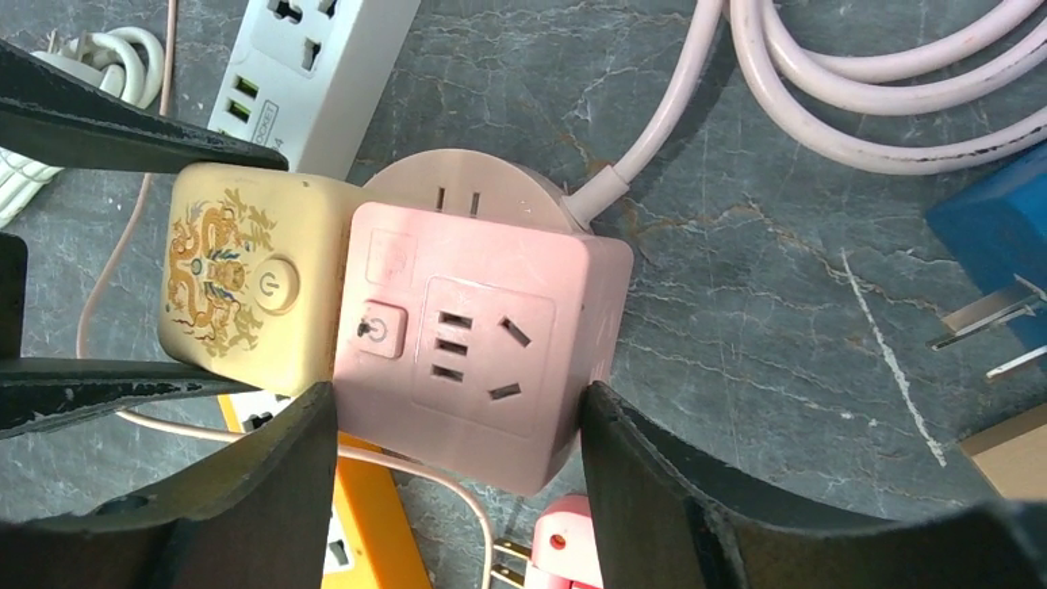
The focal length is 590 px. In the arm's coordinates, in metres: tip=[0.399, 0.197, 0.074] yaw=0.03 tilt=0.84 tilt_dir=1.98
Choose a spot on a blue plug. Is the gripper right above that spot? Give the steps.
Blue plug: pixel (996, 244)
Where the gripper would land: (464, 392)
Error right in the picture: about 0.116 m
Error up in the picture: about 0.038 m
Picture right, in the arm's axes = (cos(yaw), sin(yaw)) = (cos(0.03), sin(0.03)) = (1.000, 0.030)
Picture up, in the arm's axes = (-sin(yaw), cos(yaw)) = (-0.030, 1.000)
Move = error right * picture right + error up * picture up = 0.116 * (1.000, 0.030) + 0.038 * (-0.030, 1.000) = (0.115, 0.041) m
Target = tip + move = (0.399, 0.197) + (0.115, 0.041) = (0.514, 0.238) m
Length of the move = sqrt(0.115^2 + 0.041^2) = 0.122 m
Lined up (within 0.02 m)? 0.122 >= 0.02, so no
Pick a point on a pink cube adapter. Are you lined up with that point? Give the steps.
Pink cube adapter: pixel (482, 340)
Where the gripper would land: (464, 392)
Error right in the picture: about 0.011 m
Error up in the picture: about 0.017 m
Picture right, in the arm's axes = (cos(yaw), sin(yaw)) = (cos(0.03), sin(0.03)) = (1.000, 0.030)
Picture up, in the arm's axes = (-sin(yaw), cos(yaw)) = (-0.030, 1.000)
Move = error right * picture right + error up * picture up = 0.011 * (1.000, 0.030) + 0.017 * (-0.030, 1.000) = (0.010, 0.017) m
Target = tip + move = (0.399, 0.197) + (0.010, 0.017) = (0.409, 0.214) m
Length of the move = sqrt(0.010^2 + 0.017^2) = 0.01972 m
Lined up (within 0.02 m)? 0.01972 < 0.02, so yes
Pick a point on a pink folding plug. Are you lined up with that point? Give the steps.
Pink folding plug: pixel (563, 576)
Where the gripper would land: (464, 392)
Error right in the picture: about 0.014 m
Error up in the picture: about -0.078 m
Picture right, in the arm's axes = (cos(yaw), sin(yaw)) = (cos(0.03), sin(0.03)) = (1.000, 0.030)
Picture up, in the arm's axes = (-sin(yaw), cos(yaw)) = (-0.030, 1.000)
Move = error right * picture right + error up * picture up = 0.014 * (1.000, 0.030) + (-0.078) * (-0.030, 1.000) = (0.016, -0.078) m
Target = tip + move = (0.399, 0.197) + (0.016, -0.078) = (0.415, 0.119) m
Length of the move = sqrt(0.016^2 + (-0.078)^2) = 0.080 m
Lined up (within 0.02 m)? 0.080 >= 0.02, so no
